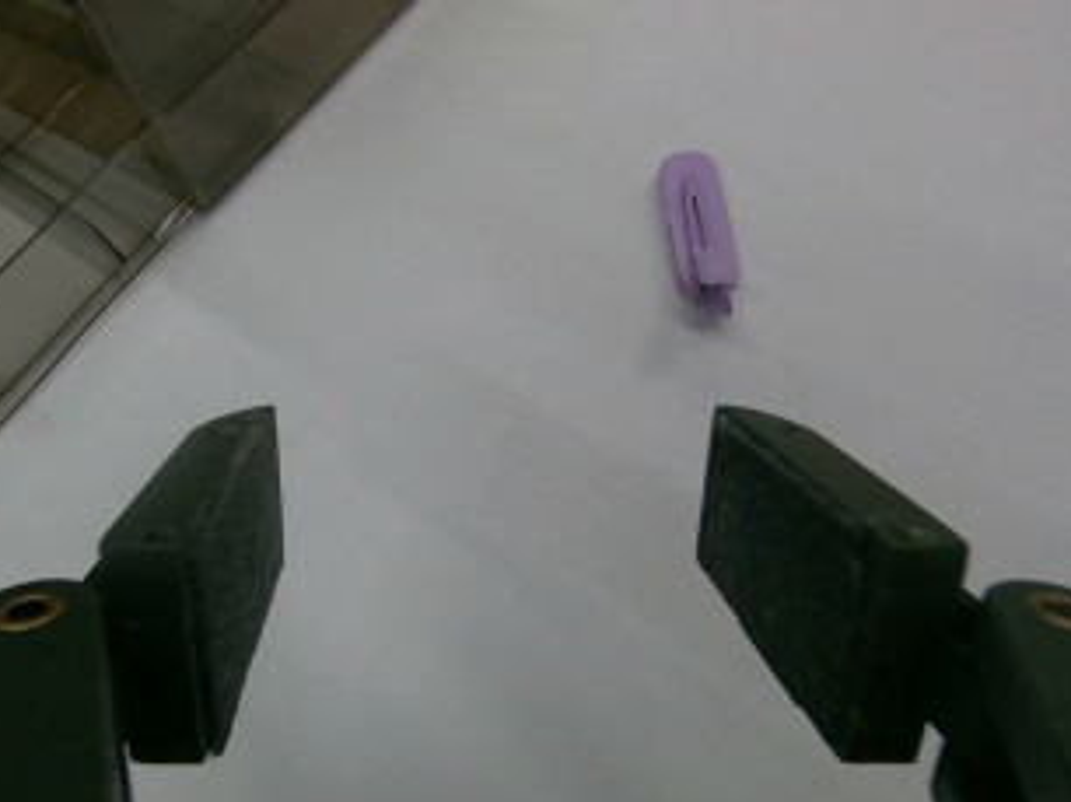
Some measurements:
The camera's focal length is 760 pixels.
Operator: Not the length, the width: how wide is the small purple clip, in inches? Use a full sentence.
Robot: The small purple clip has a width of 0.6 inches.
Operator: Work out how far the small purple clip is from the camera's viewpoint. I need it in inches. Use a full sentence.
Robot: The small purple clip has a depth from the camera of 7.4 inches.
